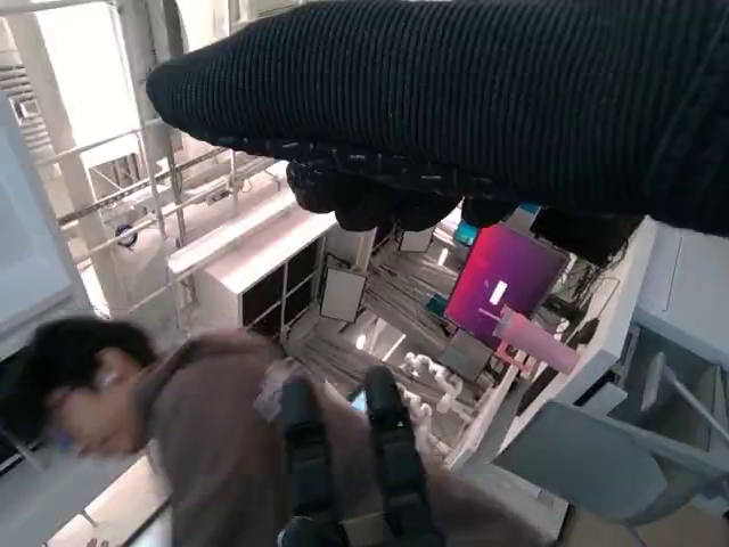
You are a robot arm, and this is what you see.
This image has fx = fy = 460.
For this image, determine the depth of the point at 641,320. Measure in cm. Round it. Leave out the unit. 149
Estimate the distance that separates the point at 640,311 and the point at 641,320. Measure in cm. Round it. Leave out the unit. 3
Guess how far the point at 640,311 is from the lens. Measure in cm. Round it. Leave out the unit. 149
